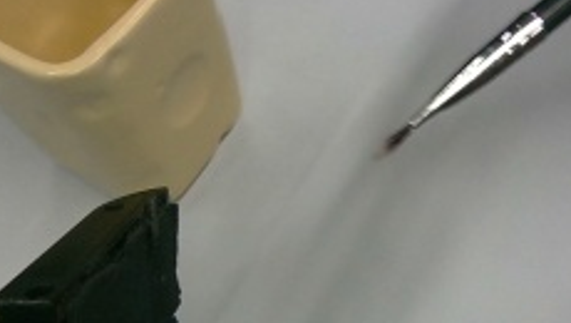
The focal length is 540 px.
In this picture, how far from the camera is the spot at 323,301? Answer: Approx. 24.5 cm
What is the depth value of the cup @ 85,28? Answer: Approx. 27.4 cm
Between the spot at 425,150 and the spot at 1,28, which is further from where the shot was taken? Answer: The spot at 425,150
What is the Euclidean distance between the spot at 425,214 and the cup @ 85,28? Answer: Approx. 18.8 cm
